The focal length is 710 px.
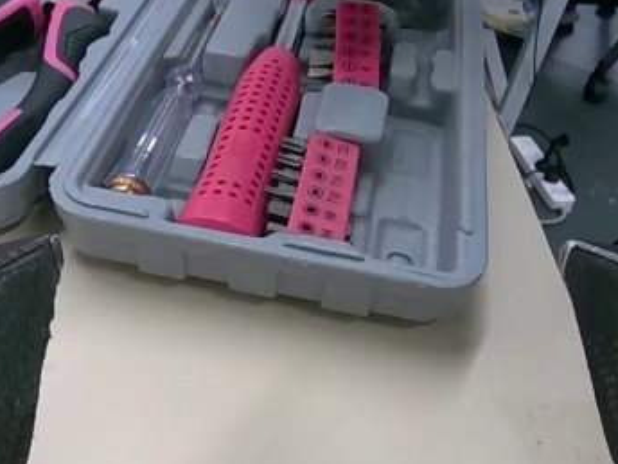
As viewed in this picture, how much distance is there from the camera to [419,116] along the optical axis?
0.268 m

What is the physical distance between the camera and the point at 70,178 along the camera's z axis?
19.5 centimetres

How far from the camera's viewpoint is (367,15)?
0.929 feet

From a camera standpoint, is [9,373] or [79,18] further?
[79,18]

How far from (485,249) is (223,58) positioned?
4.82 inches

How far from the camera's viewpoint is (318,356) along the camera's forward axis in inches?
7.68

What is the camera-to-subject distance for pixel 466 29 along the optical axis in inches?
11.49

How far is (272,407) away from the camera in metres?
0.180

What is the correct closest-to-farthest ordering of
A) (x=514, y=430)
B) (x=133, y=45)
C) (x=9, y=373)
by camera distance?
(x=9, y=373) → (x=514, y=430) → (x=133, y=45)

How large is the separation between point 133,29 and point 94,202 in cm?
9.7

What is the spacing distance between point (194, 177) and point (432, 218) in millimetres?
78

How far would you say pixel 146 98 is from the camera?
0.785 ft

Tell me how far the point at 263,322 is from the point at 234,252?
0.026 metres

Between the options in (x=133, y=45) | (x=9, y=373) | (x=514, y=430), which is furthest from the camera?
(x=133, y=45)

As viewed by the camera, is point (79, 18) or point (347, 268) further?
point (79, 18)

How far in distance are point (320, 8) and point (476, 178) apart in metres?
0.115

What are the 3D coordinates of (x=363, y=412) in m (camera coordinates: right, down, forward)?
(0.014, 0.048, 0.182)

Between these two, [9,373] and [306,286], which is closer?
[9,373]

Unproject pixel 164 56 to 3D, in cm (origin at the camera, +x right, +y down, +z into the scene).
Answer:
(-5.1, -6.2, 25.3)

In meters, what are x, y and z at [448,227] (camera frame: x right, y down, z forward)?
(0.042, -0.001, 0.214)

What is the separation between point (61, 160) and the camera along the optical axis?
203mm

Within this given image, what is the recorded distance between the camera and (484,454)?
176 millimetres

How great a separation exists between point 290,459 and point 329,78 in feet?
0.485
